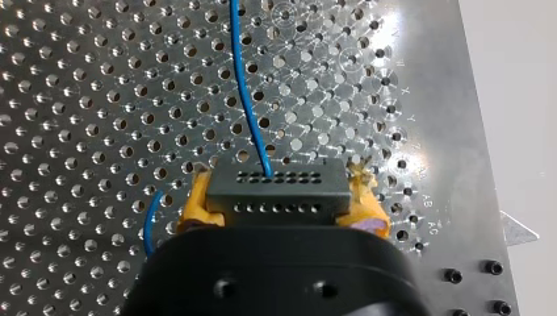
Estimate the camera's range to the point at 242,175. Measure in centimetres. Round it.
approx. 13 cm

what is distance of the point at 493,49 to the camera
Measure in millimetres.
approx. 289 mm

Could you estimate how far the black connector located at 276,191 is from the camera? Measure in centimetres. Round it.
approx. 12 cm

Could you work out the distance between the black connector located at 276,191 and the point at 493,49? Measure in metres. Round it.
approx. 0.25 m

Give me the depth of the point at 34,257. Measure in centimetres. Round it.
approx. 29 cm

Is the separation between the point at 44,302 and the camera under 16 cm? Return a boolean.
false

